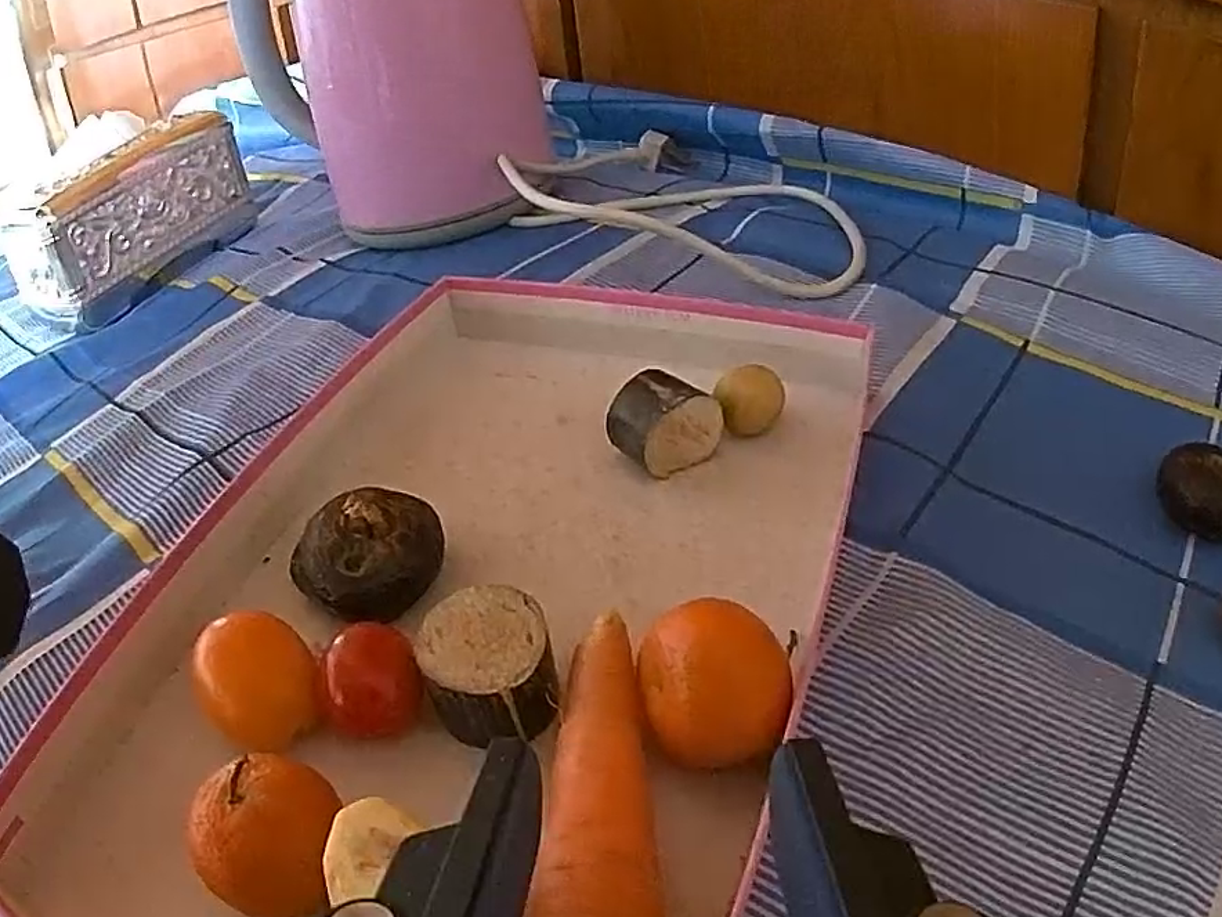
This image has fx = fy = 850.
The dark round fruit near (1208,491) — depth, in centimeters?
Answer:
26.0 centimeters
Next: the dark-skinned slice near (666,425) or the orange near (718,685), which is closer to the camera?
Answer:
the orange
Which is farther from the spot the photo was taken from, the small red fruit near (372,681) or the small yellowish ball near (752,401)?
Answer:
the small yellowish ball
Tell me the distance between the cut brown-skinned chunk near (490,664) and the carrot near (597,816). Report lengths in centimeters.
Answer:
4.9 centimeters
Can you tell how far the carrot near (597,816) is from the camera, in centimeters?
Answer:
17.5 centimeters
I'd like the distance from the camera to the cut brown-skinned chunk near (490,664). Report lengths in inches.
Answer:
8.0 inches
